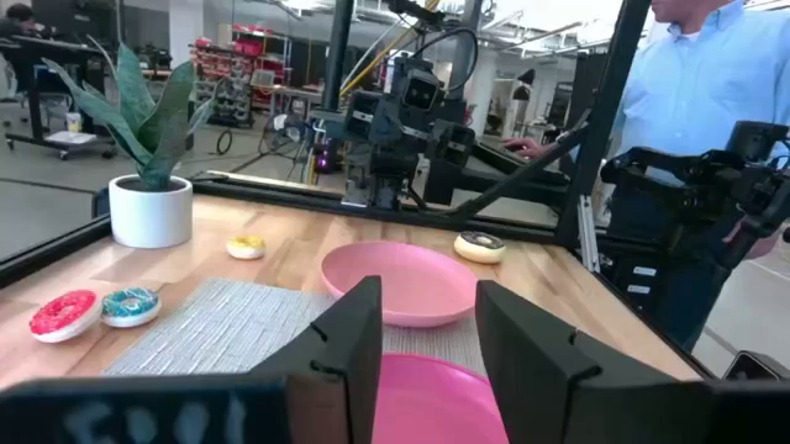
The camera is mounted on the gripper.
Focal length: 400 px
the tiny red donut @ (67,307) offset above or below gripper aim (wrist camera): Down 11 centimeters
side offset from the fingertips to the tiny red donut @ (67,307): Left 27 centimeters
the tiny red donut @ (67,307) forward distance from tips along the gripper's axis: 17 centimeters
